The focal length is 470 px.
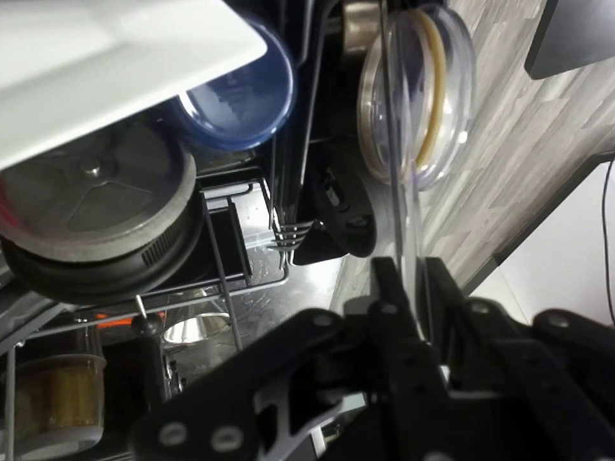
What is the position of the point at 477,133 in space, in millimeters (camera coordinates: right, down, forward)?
(881, -503, 2405)

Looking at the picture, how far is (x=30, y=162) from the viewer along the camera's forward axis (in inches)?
9.25

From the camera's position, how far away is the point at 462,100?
180 millimetres

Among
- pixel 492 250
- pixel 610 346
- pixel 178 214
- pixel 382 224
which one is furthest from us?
pixel 492 250

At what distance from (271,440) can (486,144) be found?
2.674 m

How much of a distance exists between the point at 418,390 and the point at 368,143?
13.3 centimetres

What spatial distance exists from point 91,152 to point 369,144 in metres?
0.141

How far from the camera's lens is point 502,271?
162.44 inches

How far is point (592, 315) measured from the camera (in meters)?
3.256

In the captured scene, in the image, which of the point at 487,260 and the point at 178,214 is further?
the point at 487,260

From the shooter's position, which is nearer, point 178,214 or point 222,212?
point 178,214

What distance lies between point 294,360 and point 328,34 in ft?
0.552

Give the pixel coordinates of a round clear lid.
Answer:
[458, 96]

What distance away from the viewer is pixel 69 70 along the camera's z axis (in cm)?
16.4

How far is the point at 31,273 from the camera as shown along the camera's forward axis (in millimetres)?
232

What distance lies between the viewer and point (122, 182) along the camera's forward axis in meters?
0.235

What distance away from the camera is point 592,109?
2524 millimetres

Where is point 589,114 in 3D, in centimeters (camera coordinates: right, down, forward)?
(157.4, -64.5, 256.8)

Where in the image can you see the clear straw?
(396, 159)
